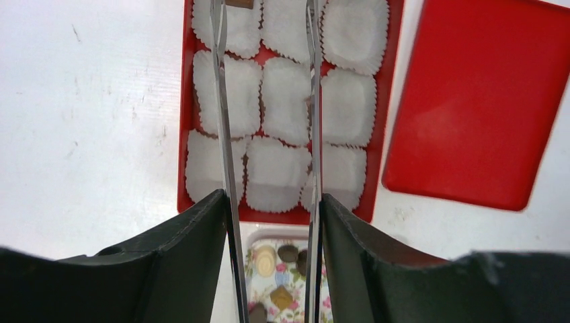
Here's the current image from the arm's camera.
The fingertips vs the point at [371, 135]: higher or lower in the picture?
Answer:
Lower.
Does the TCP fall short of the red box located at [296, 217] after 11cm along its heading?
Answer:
No.
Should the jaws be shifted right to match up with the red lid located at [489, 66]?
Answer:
Yes.
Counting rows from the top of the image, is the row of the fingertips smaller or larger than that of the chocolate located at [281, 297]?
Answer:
Smaller.
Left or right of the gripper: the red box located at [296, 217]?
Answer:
Right.
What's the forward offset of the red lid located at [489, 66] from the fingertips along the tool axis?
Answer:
22.9cm.
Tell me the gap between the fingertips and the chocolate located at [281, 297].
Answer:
25.6cm.
